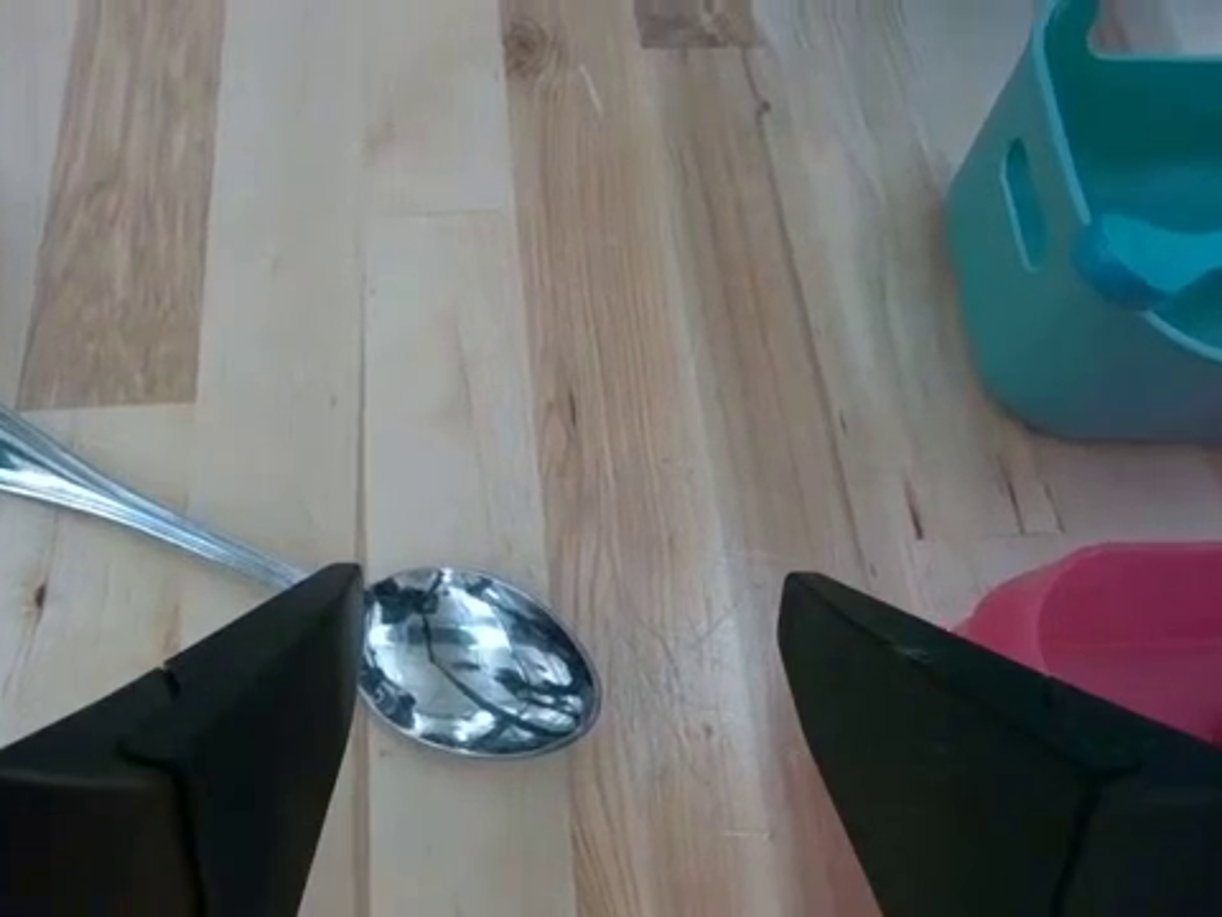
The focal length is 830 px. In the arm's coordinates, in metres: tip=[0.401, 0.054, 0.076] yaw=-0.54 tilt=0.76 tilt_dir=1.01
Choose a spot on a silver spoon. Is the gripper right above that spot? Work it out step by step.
Silver spoon: at (459, 655)
Where the gripper would land: (545, 675)
Gap right in the image ≈ -0.018 m
Gap up in the image ≈ 0.004 m
Image right, in the arm's axes = (cos(yaw), sin(yaw)) = (cos(-0.54), sin(-0.54)) = (0.858, -0.514)
Image up, in the arm's axes = (-sin(yaw), cos(yaw)) = (0.514, 0.858)
Move = gap right × image right + gap up × image up = -0.018 × (0.858, -0.514) + 0.004 × (0.514, 0.858) = (-0.013, 0.013) m
Goal = tip + move = (0.401, 0.054) + (-0.013, 0.013) = (0.388, 0.067) m
Distance to move = √((-0.013)² + 0.013²) = 0.018 m
Lined up (within 0.02 m)? 0.018 < 0.02, so yes
